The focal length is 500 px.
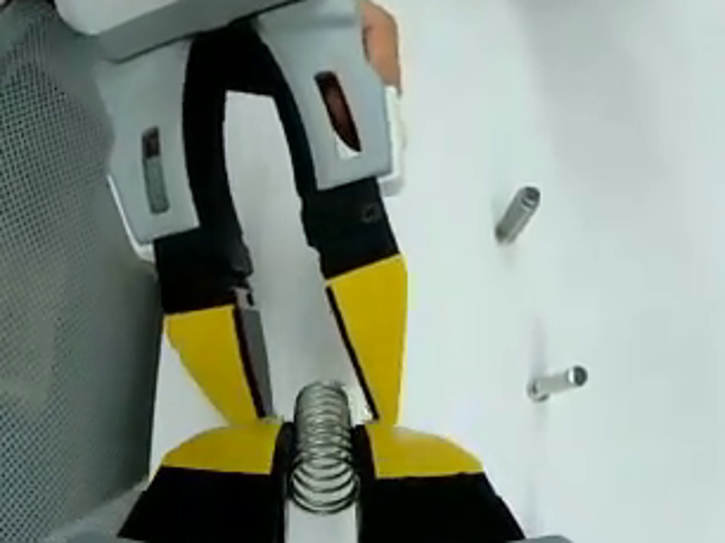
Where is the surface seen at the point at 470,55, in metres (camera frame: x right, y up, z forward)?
(0.096, 0.182, 0.396)

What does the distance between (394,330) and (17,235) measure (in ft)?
0.757

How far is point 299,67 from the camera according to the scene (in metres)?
0.135

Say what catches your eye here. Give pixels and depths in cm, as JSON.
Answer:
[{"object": "pin", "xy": [517, 212], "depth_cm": 30.0}]

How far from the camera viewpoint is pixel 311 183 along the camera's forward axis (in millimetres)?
136

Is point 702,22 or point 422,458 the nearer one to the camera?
point 422,458

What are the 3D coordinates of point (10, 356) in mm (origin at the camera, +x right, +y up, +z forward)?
(-194, -55, 228)

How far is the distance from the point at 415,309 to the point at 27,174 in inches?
10.01

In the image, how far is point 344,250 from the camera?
13.4cm

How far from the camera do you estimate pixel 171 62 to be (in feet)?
0.441

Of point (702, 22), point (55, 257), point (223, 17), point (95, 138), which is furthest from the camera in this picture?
point (702, 22)

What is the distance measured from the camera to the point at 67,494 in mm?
245

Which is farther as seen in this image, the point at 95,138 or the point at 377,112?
the point at 95,138

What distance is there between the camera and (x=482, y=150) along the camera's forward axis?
14.30 inches

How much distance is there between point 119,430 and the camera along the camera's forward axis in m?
0.298

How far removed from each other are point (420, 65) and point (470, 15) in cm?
8.7

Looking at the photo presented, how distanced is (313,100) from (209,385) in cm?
8.6

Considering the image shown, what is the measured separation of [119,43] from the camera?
12.3 cm
